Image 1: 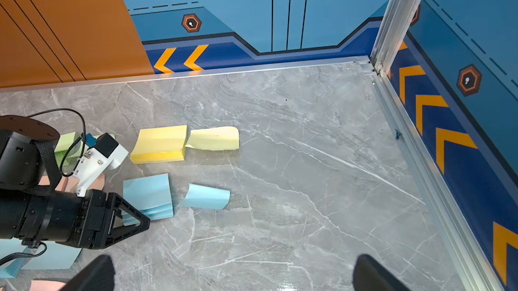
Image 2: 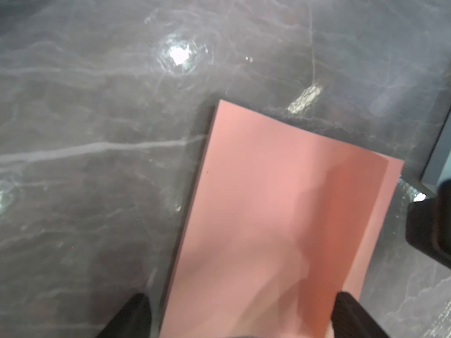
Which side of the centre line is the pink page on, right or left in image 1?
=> left
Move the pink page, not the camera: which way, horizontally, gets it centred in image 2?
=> left
